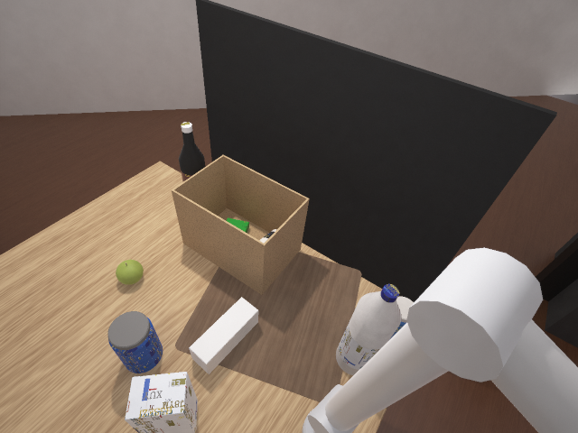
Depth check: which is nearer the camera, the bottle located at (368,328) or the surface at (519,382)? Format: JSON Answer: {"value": "surface at (519,382)"}
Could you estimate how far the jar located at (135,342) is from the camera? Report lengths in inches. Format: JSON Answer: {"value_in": 26.8}
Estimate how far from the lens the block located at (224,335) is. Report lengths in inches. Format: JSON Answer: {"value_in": 30.8}
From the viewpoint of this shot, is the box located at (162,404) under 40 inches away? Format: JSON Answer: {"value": true}
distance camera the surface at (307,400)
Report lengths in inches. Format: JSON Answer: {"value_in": 30.0}
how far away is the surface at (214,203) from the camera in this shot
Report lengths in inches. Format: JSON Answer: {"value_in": 42.1}
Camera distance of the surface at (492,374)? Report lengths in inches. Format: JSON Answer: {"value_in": 9.3}
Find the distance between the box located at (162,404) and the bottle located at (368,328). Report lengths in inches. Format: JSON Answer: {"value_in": 15.4}
